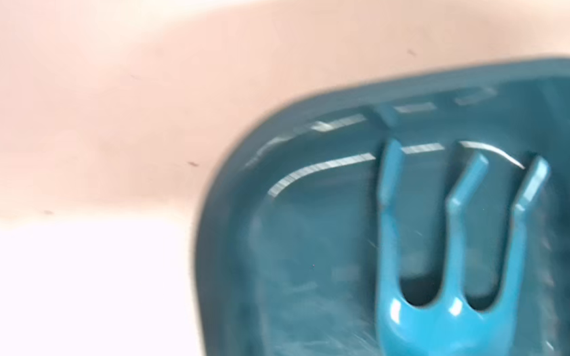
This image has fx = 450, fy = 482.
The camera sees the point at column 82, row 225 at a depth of 7.7 inches.
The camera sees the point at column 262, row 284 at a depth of 7.7 inches.
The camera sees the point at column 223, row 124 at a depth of 7.9 inches.
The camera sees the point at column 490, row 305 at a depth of 7.7 inches.
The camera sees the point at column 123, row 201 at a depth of 7.8 inches.
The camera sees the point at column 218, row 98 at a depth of 7.9 inches.
